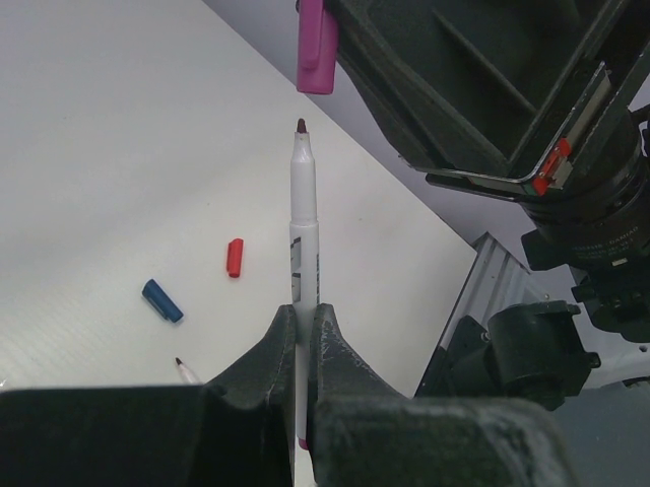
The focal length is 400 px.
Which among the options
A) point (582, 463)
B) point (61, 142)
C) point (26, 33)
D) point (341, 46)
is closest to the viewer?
point (341, 46)

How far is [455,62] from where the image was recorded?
12.4 cm

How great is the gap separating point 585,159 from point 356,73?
8.3 cm

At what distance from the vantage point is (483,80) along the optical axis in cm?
12.8

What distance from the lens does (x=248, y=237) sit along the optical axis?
16.62 inches

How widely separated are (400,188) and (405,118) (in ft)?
1.622

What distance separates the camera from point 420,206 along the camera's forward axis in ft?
2.024

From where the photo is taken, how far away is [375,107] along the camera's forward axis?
0.140 m

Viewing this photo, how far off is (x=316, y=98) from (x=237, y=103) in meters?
0.176

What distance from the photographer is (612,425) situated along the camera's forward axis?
1.715ft

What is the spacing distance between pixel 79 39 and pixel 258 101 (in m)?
0.222

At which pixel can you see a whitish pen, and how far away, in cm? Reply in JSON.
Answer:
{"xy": [303, 223], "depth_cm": 12.9}

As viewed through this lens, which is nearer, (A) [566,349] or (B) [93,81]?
(A) [566,349]

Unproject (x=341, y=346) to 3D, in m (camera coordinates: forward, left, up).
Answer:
(0.104, -0.003, -0.026)

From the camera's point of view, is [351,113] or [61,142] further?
[351,113]

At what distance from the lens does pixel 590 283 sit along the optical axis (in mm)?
235

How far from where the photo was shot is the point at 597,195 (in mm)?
171

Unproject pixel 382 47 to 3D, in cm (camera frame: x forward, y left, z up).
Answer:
(10.9, -1.5, 5.6)

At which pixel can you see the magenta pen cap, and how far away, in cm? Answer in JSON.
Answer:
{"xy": [317, 46], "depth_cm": 10.8}
